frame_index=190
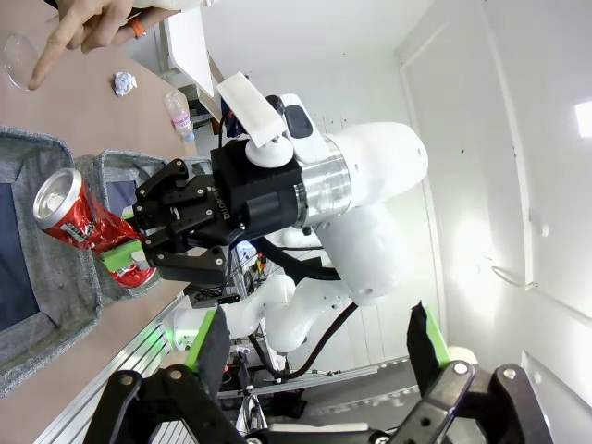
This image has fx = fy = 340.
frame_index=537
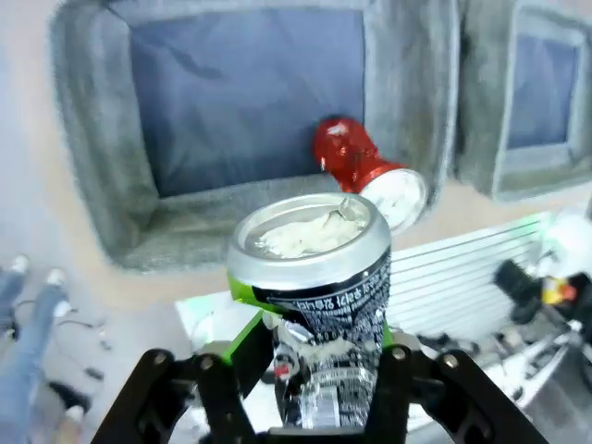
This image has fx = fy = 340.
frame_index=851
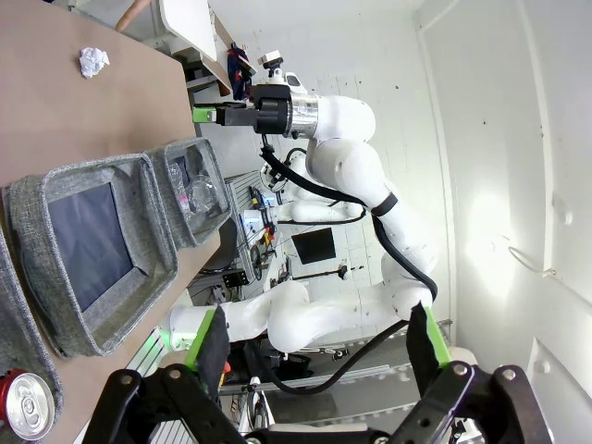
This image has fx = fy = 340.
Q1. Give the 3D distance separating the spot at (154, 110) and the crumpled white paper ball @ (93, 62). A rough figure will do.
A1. 0.3 m

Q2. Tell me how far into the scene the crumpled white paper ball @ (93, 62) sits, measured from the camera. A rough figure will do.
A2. 0.4 m

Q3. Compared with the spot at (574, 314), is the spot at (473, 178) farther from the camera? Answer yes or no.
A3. yes

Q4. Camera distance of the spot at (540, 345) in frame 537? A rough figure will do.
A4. 0.8 m

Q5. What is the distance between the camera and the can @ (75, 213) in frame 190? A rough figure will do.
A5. 0.2 m

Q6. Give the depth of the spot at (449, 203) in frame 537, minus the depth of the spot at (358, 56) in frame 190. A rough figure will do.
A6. -2.9 m

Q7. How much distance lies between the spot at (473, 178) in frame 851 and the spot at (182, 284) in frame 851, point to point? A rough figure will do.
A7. 2.7 m

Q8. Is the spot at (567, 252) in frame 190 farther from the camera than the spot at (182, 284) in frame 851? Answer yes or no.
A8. yes

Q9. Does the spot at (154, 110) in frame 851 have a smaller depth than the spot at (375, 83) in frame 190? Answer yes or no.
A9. yes

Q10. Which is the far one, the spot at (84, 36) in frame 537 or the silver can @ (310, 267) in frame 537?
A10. the spot at (84, 36) in frame 537

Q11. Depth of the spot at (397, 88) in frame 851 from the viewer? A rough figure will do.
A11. 3.1 m

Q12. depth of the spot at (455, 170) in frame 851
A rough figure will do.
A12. 3.0 m

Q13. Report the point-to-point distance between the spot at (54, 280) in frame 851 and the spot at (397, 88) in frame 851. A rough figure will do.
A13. 3.4 m

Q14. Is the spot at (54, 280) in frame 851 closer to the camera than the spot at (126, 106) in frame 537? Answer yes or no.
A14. no

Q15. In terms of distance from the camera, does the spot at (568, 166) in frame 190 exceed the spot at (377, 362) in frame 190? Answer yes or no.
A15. no

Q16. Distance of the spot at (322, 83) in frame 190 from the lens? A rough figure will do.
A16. 3.4 m

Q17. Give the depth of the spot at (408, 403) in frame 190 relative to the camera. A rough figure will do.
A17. 3.1 m

